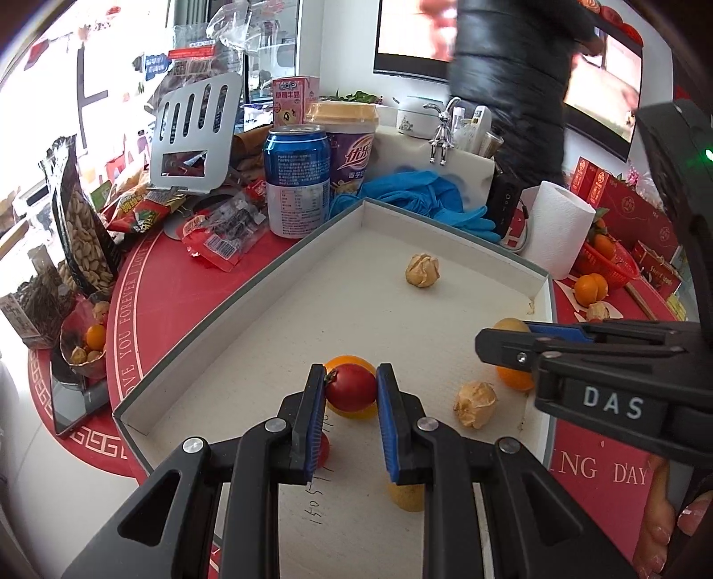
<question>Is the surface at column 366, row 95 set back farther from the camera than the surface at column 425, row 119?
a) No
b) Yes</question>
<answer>b)</answer>
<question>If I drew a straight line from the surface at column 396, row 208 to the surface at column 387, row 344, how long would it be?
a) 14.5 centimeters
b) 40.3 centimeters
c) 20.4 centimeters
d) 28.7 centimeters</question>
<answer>a)</answer>
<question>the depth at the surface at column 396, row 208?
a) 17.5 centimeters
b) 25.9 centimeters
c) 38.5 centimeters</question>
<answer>b)</answer>
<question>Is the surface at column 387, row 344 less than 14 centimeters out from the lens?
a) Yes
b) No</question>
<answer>b)</answer>
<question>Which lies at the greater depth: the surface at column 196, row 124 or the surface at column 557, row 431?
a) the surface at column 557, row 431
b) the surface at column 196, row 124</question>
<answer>b)</answer>
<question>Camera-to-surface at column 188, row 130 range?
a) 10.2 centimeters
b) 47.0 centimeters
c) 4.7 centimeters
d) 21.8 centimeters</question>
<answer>d)</answer>
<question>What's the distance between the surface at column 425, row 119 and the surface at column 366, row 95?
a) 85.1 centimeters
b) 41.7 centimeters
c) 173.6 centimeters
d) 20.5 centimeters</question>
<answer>c)</answer>
